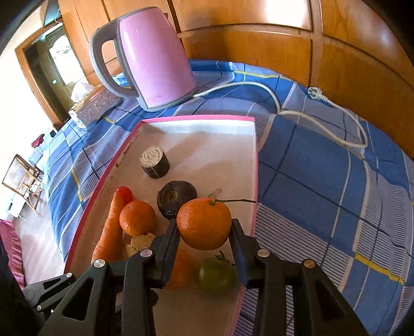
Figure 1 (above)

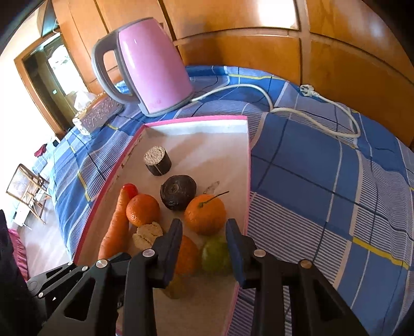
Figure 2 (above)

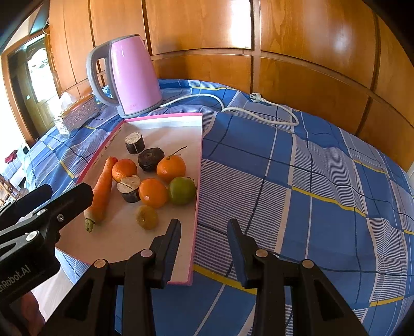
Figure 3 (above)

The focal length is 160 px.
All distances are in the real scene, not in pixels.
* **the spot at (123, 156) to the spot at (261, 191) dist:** 241 millimeters
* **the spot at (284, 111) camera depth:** 356 millimeters
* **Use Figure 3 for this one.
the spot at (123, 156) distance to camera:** 266 millimeters
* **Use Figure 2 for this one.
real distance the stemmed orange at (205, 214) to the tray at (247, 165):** 70 millimeters
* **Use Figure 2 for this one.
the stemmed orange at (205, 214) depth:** 140 millimeters
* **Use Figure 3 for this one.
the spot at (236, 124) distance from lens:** 304 millimeters
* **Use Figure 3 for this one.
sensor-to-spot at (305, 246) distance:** 147 millimeters
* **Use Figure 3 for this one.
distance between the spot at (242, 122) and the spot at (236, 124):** 15 millimeters
